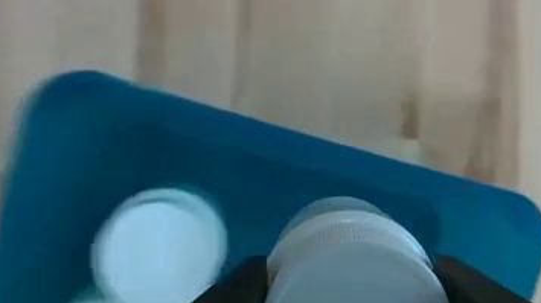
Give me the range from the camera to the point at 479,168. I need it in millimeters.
Approximately 245 millimeters.
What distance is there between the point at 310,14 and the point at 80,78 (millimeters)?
Somewhere around 111 millimeters.
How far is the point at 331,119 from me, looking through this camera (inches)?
That's 9.3 inches.
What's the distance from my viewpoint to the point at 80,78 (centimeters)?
Maybe 17.2 centimeters.
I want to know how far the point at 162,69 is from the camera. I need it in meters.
I'd say 0.229 meters.
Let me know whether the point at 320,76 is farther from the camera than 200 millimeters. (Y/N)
Y.
